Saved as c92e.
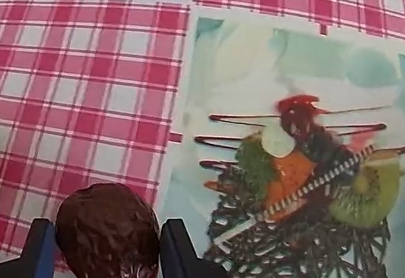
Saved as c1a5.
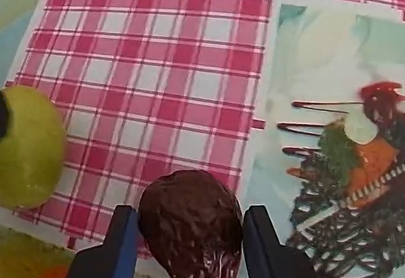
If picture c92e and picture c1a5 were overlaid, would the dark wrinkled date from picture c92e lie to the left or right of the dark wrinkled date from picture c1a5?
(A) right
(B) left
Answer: (B)
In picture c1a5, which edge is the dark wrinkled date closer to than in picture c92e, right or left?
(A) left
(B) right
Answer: (B)
